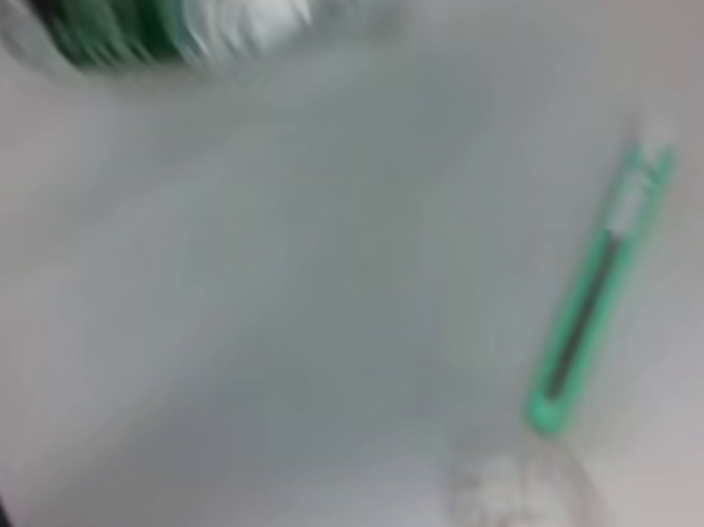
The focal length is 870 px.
Can you tell how far point (57, 439) is from the camera?
a) 35.5 cm
b) 56.4 cm
Answer:
a)
Can you tell how far the bottle at (207, 0) is from the camera?
a) 36.7 cm
b) 17.5 cm
Answer:
a)
Can you tell how far point (654, 77) is from the camera?
a) 21.4 cm
b) 34.8 cm
c) 91.6 cm
d) 56.4 cm
Answer:
b)
Can you tell how far point (432, 192) is from the camera?
a) 21.3 cm
b) 35.4 cm
Answer:
b)
Can you tell how far point (450, 36) is from the camera?
a) 74.9 cm
b) 38.0 cm
Answer:
b)
Can you tell how far point (216, 350) is from the camera?
a) 10.4 cm
b) 19.1 cm
c) 35.2 cm
Answer:
c)
